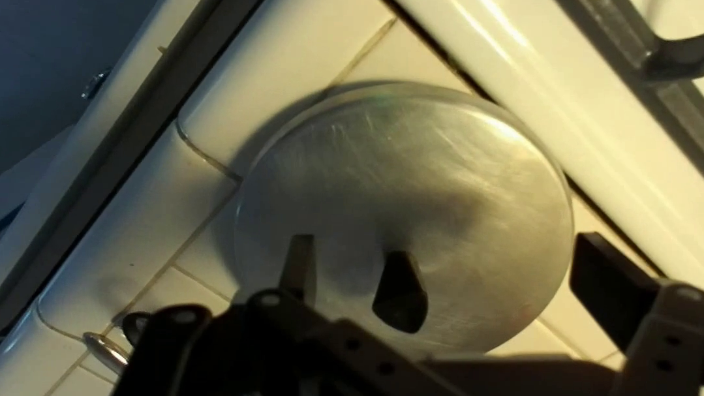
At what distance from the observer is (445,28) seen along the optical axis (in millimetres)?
186

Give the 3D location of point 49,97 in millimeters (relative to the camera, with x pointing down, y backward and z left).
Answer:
(-248, -1187, 745)

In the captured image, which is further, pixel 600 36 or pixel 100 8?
pixel 100 8

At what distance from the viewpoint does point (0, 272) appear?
0.335 metres

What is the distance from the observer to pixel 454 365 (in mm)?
95

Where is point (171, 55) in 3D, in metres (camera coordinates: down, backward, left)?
(-0.075, -0.251, 0.094)

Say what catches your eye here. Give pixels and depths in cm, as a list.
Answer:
- glazed tiles [301, 64]: 19.2 cm
- lid [406, 194]: 19.4 cm

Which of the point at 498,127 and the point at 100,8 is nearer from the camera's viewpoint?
the point at 498,127

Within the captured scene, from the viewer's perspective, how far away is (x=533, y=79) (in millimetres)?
197

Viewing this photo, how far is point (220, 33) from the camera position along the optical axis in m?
0.240

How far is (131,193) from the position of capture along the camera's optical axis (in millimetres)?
234

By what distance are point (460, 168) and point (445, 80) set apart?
0.037m

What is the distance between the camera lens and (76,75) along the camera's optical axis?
1157mm

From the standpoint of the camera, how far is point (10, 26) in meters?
1.106

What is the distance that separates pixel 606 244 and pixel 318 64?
4.83 inches

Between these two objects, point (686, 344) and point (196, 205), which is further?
point (196, 205)

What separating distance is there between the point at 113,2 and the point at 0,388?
983 millimetres

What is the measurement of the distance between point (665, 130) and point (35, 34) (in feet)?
4.276
